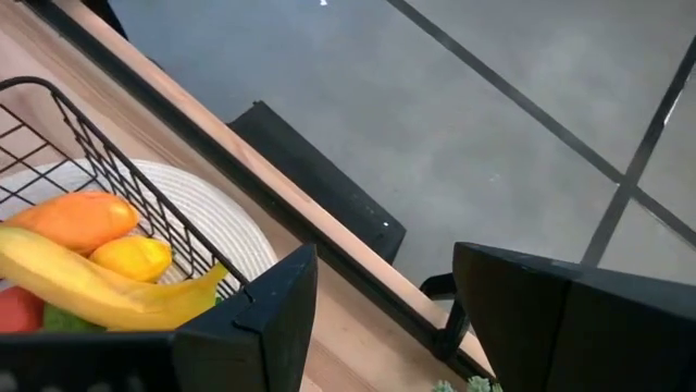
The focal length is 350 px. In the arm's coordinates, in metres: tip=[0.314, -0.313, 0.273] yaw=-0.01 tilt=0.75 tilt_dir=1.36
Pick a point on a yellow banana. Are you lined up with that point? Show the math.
Yellow banana: at (97, 285)
Going straight down, the gripper lands at: (315, 311)
Gap right in the image: about -0.175 m
Gap up in the image: about 0.010 m
Image right, in the arm's axes = (cos(yaw), sin(yaw)) = (cos(-0.01), sin(-0.01)) = (1.000, -0.010)
Image up, in the arm's axes = (-sin(yaw), cos(yaw)) = (0.010, 1.000)
Move = gap right * image right + gap up * image up = -0.175 * (1.000, -0.010) + 0.010 * (0.010, 1.000) = (-0.175, 0.012) m
New position = tip + move = (0.314, -0.313) + (-0.175, 0.012) = (0.139, -0.301) m
Length of the move = sqrt((-0.175)^2 + 0.012^2) = 0.175 m
Lined up (within 0.02 m)? 0.175 >= 0.02, so no
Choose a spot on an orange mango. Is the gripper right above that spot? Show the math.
Orange mango: at (79, 221)
Going straight down, the gripper lands at: (315, 311)
Gap right in the image: about -0.212 m
Gap up in the image: about 0.066 m
Image right, in the arm's axes = (cos(yaw), sin(yaw)) = (cos(-0.01), sin(-0.01)) = (1.000, -0.010)
Image up, in the arm's axes = (-sin(yaw), cos(yaw)) = (0.010, 1.000)
Move = gap right * image right + gap up * image up = -0.212 * (1.000, -0.010) + 0.066 * (0.010, 1.000) = (-0.211, 0.068) m
New position = tip + move = (0.314, -0.313) + (-0.211, 0.068) = (0.103, -0.245) m
Length of the move = sqrt((-0.211)^2 + 0.068^2) = 0.222 m
Lined up (within 0.02 m)? 0.222 >= 0.02, so no
